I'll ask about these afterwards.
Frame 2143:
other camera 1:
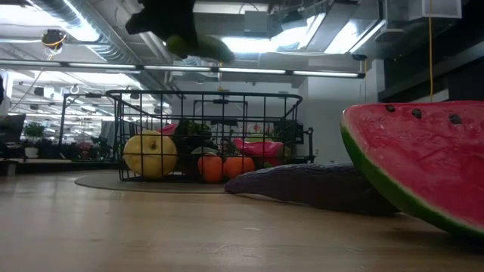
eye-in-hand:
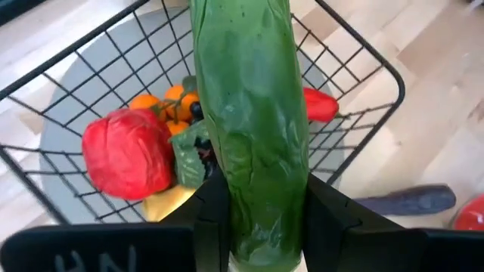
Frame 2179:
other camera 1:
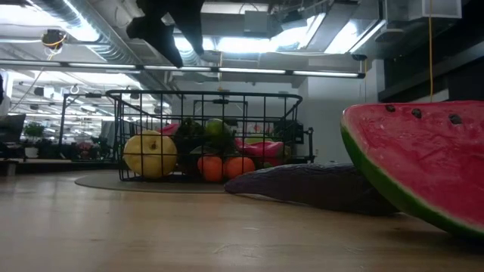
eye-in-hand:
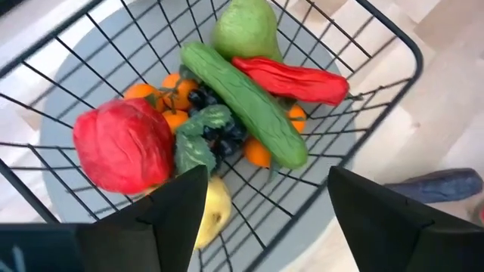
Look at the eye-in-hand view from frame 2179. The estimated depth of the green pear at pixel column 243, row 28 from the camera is 24.5 cm.
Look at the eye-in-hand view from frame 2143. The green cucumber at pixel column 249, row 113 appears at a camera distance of 7.5 cm.
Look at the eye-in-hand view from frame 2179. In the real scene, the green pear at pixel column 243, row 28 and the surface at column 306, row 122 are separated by 13.5 cm, point to point.
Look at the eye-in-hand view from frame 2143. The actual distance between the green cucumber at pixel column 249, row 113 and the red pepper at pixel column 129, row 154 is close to 16.9 cm.
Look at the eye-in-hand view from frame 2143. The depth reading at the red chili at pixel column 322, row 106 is 28.7 cm.
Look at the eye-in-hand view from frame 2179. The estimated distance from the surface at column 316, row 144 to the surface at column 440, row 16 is 29.7 cm.
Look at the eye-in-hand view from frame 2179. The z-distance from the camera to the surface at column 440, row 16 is 37.3 cm.
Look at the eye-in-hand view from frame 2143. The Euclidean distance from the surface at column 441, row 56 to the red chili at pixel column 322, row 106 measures 29.1 cm.
